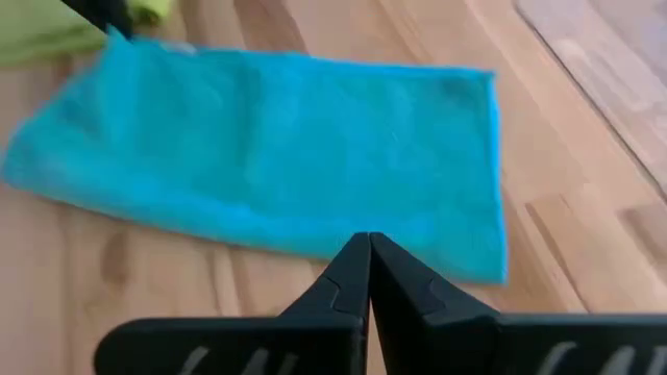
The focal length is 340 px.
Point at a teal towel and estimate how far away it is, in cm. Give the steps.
Pixel: (274, 151)
Edge pixels: (22, 128), (498, 178)
Size in pixels = sqrt((498 - 22)^2 + (178 - 128)^2) = 479 px
Physical size: about 30.9 cm
Depth = focal length * physical size / size in pixels = 340 * 30.9 / 479 = 21.9 cm
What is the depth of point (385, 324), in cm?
8.4
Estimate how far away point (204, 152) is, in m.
0.217
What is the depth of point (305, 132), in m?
0.220
